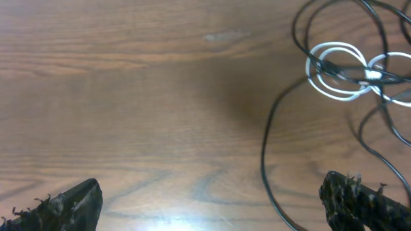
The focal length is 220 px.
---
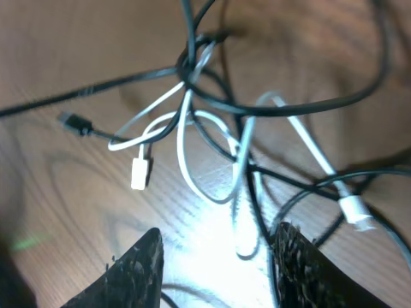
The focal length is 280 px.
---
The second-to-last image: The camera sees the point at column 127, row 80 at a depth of 37.1 centimetres.
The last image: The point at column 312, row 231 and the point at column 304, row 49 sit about 12.8 centimetres from each other.
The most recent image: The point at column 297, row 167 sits 19.6 centimetres from the camera.
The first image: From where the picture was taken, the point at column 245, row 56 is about 37.3 centimetres away.
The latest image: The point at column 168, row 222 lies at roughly 24.6 centimetres from the camera.
